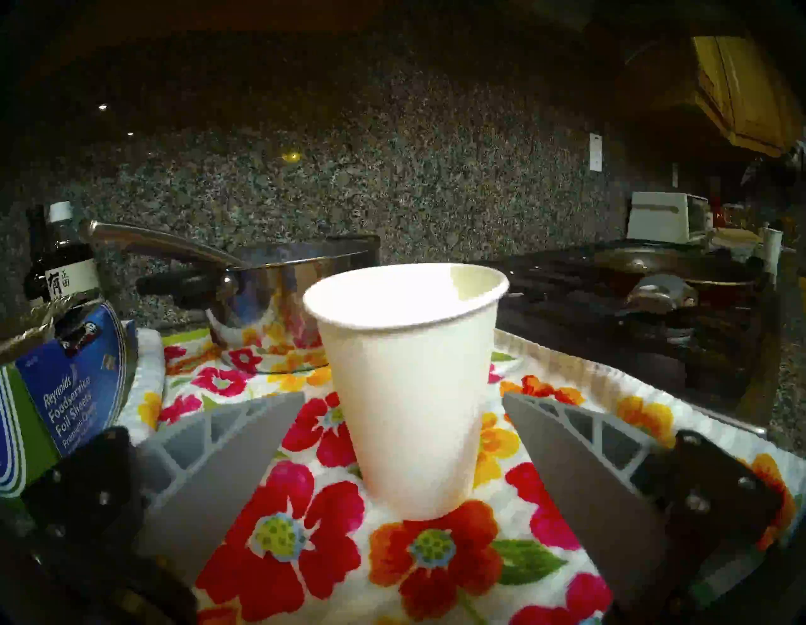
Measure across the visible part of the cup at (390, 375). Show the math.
Actual span ≈ 11.9 cm
Edge pixels: (369, 493), (410, 264)
Apparent span = √((410 − 369)² + (493 − 264)²) = 233 px
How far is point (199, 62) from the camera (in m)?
0.362
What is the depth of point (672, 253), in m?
0.400
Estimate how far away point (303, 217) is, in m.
0.502
